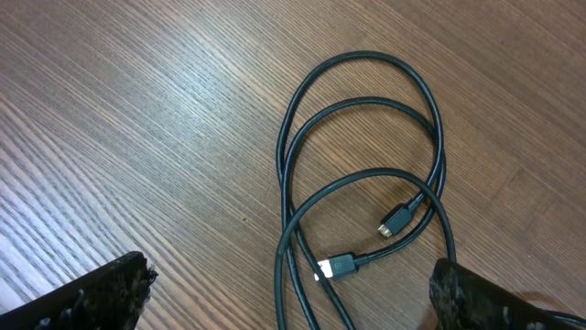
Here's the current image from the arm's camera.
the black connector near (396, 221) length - 2.8 cm
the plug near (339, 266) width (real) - 1.5 cm
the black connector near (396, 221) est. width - 1.6 cm
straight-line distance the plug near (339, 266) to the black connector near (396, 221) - 5.3 cm
